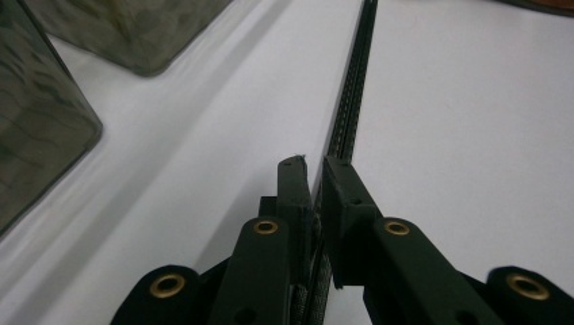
[request] Depth reading at the black chopsticks at (352, 87)? (in m)
[reply] 0.159 meters
[request] Tell me the distance from the camera to pixel (381, 96). (in m)
[reply] 0.162 meters
[request] Pixel (418, 268) closer than pixel (550, 85)? (Y/N)
[reply] Y
[request] Give me the range from the camera to pixel (432, 217). (in m)
[reply] 0.130 meters
[request] What's the camera's distance to pixel (297, 205)? (in m)
[reply] 0.077 meters
